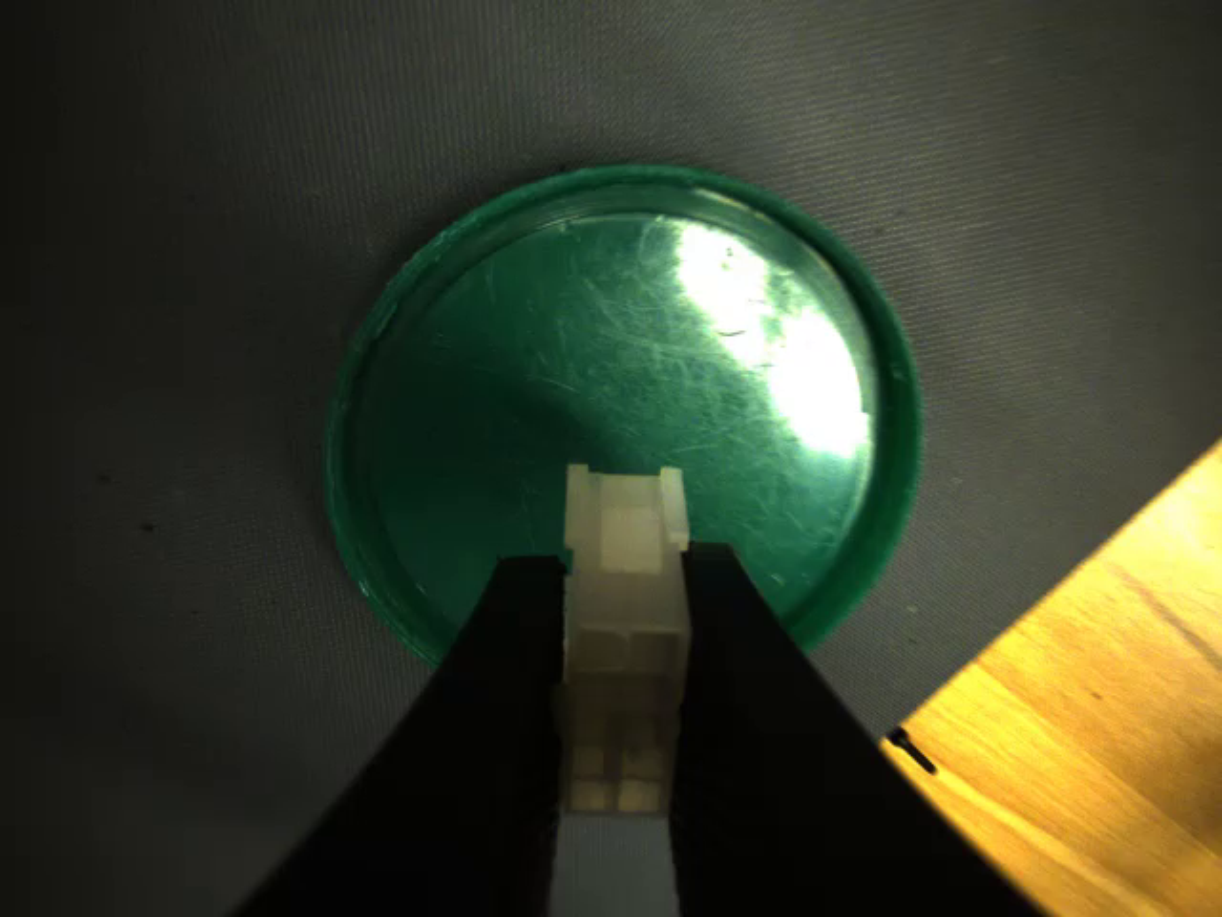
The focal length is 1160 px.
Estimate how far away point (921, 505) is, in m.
0.175
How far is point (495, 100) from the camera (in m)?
0.146
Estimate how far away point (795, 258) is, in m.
0.155
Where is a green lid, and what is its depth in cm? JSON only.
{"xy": [621, 319], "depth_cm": 15.5}
